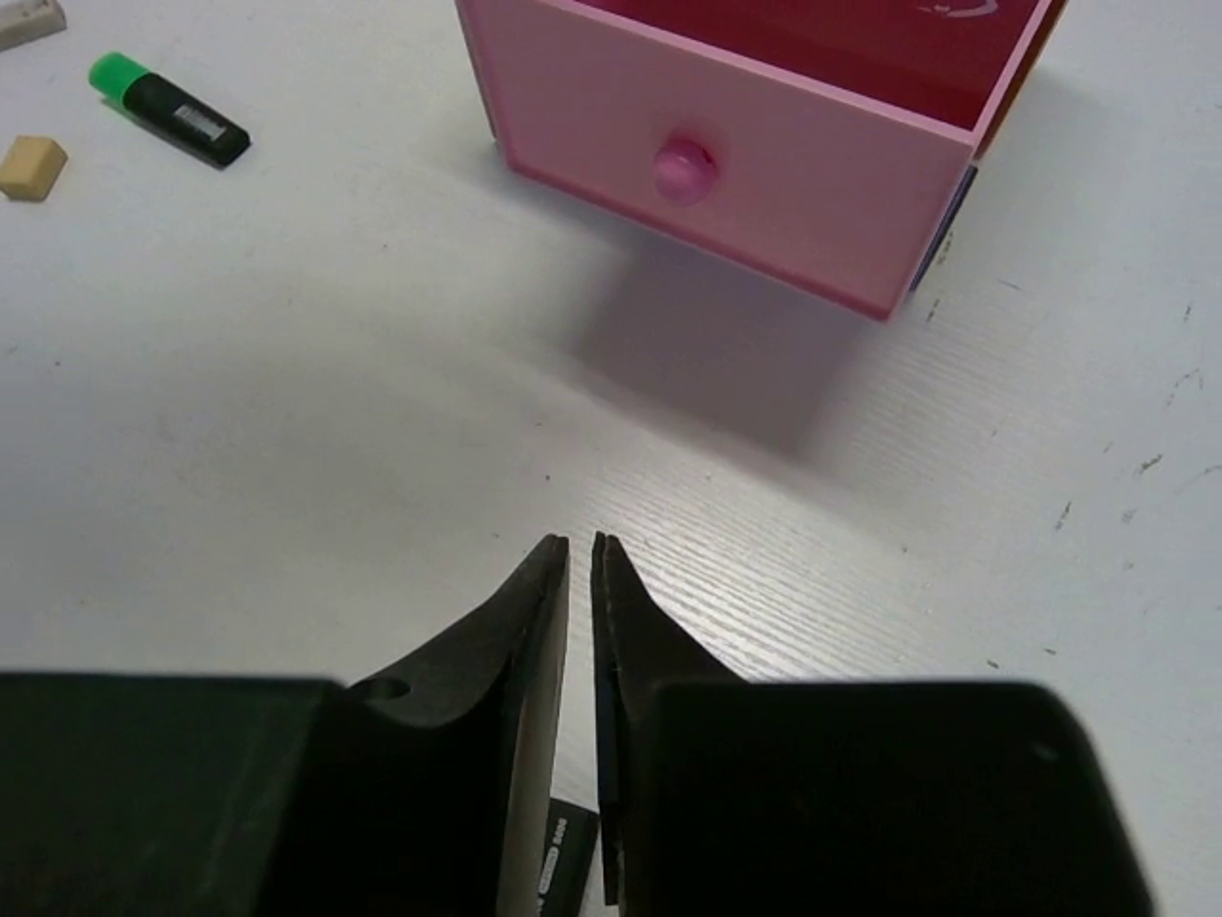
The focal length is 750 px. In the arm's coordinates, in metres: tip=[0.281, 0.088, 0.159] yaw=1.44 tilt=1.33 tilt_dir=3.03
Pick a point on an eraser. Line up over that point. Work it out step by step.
Eraser: at (31, 165)
Going straight down, the gripper lands at: (620, 678)
Gap right in the image ≈ -0.314 m
Gap up in the image ≈ 0.263 m
Image right, in the arm's axes = (cos(yaw), sin(yaw)) = (cos(1.44), sin(1.44)) = (0.130, 0.991)
Image up, in the arm's axes = (-sin(yaw), cos(yaw)) = (-0.991, 0.130)
Move = gap right * image right + gap up * image up = -0.314 * (0.130, 0.991) + 0.263 * (-0.991, 0.130) = (-0.301, -0.277) m
New position = tip + move = (0.281, 0.088) + (-0.301, -0.277) = (-0.020, -0.189) m
Distance to move = sqrt((-0.301)^2 + (-0.277)^2) = 0.409 m
Already lined up (within 0.02 m)? 0.409 >= 0.02, so no
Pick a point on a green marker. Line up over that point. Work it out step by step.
Green marker: at (172, 119)
Going straight down, the gripper lands at: (620, 678)
Gap right in the image ≈ -0.242 m
Gap up in the image ≈ 0.290 m
Image right, in the arm's axes = (cos(yaw), sin(yaw)) = (cos(1.44), sin(1.44)) = (0.130, 0.991)
Image up, in the arm's axes = (-sin(yaw), cos(yaw)) = (-0.991, 0.130)
Move = gap right * image right + gap up * image up = -0.242 * (0.130, 0.991) + 0.290 * (-0.991, 0.130) = (-0.319, -0.202) m
New position = tip + move = (0.281, 0.088) + (-0.319, -0.202) = (-0.038, -0.114) m
Distance to move = sqrt((-0.319)^2 + (-0.202)^2) = 0.378 m
Already lined up (within 0.02 m)? 0.378 >= 0.02, so no
